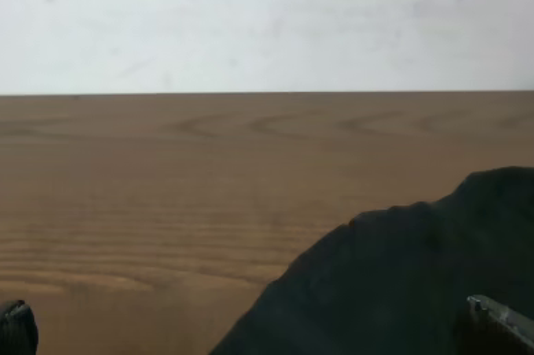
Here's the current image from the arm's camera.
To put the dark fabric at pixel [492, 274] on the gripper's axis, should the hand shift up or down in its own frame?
down
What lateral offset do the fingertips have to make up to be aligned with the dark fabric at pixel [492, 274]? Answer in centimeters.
right by 18.1
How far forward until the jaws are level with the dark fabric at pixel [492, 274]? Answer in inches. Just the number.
7.4
